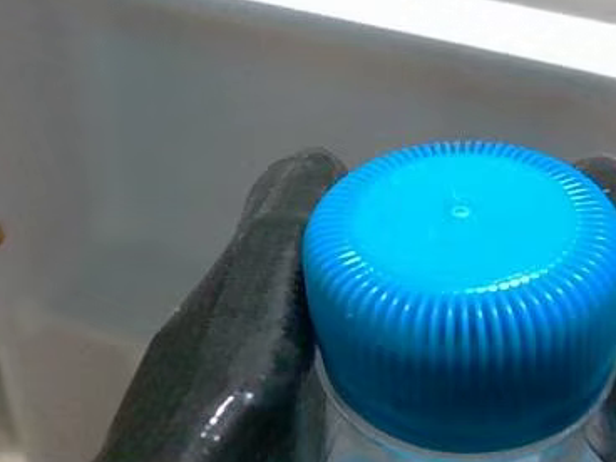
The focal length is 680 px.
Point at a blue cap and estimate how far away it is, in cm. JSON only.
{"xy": [466, 258], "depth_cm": 6.3}
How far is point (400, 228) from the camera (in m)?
0.068
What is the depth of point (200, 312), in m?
0.063
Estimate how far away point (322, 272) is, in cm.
6.5
